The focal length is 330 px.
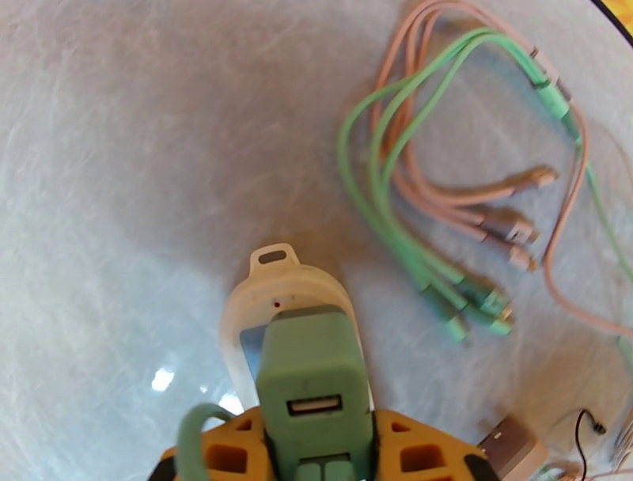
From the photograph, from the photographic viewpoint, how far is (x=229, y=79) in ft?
0.425

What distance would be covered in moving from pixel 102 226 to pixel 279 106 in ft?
0.325

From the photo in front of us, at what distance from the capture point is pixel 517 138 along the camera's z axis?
0.467 feet

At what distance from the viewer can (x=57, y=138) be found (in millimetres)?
124

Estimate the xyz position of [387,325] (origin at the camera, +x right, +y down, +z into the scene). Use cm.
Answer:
(3.1, 3.3, 14.6)

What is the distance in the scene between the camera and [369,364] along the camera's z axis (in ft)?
0.484

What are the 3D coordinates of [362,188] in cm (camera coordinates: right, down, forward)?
(1.9, -2.7, 13.9)

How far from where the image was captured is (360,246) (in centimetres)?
14.2

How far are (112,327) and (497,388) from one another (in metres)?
0.207

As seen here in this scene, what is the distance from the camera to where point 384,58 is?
0.133 m

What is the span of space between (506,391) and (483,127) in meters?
0.146

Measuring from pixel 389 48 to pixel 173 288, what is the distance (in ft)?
0.490

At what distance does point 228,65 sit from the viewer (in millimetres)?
129

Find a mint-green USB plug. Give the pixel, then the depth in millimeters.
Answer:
[315, 377], 68 millimeters

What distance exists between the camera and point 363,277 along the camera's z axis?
14.3cm

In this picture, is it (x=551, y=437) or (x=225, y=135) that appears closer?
(x=225, y=135)

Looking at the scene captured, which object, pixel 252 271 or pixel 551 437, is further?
pixel 551 437
